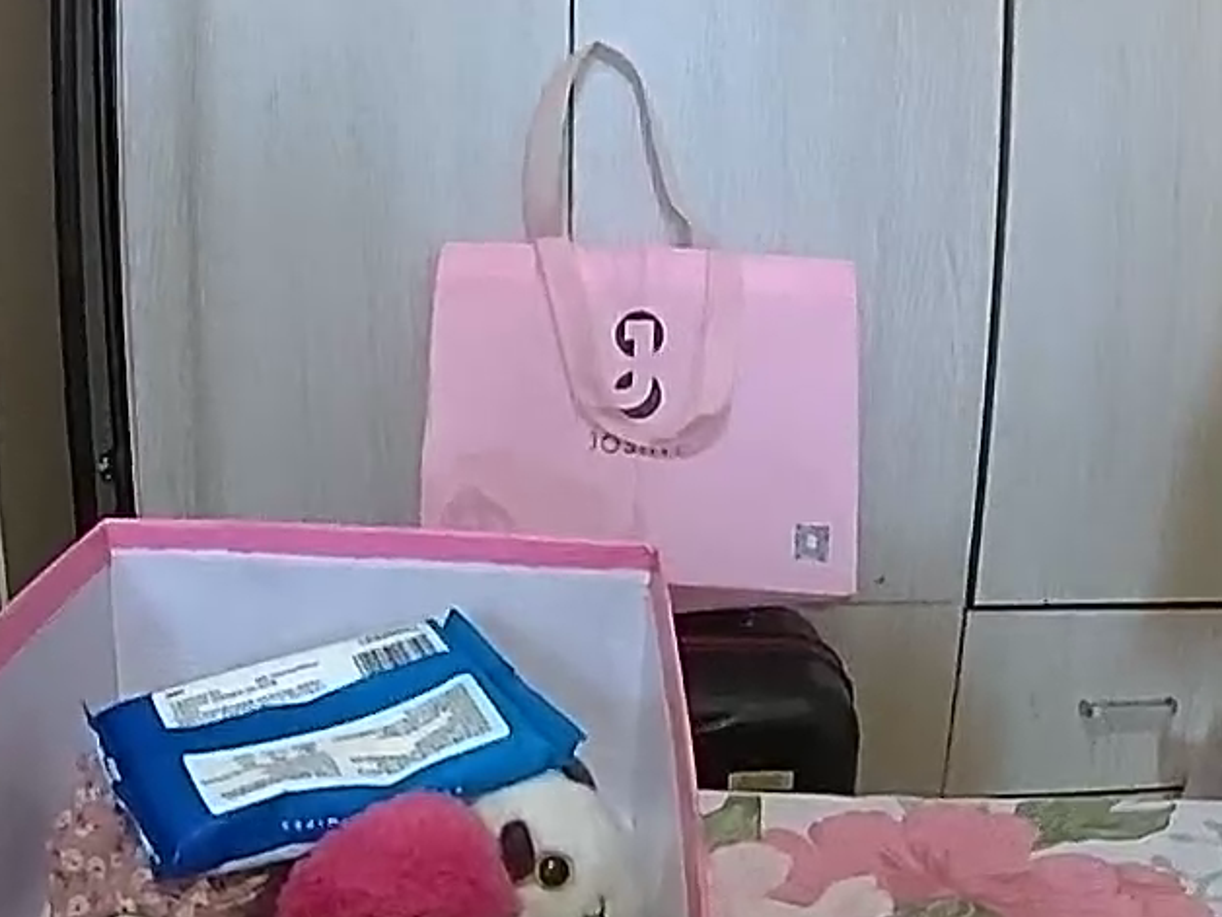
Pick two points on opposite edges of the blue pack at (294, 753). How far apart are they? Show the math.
True size ~ 12.6 cm
Edges: (123, 801), (536, 686)
Size in the image = sqrt((536 - 123)**2 + (801 - 686)**2) = 429 px
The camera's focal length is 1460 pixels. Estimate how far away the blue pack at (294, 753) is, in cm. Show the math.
Distance from the camera = focal length * true size / size in the image = 1460 * 12.6 / 429 = 42.9 cm
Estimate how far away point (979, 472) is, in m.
1.181
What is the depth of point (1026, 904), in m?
0.495
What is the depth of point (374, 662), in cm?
43.8
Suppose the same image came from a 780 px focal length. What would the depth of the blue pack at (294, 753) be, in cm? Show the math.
Distance from the camera = focal length * true size / size in the image = 780 * 12.6 / 429 = 22.9 cm
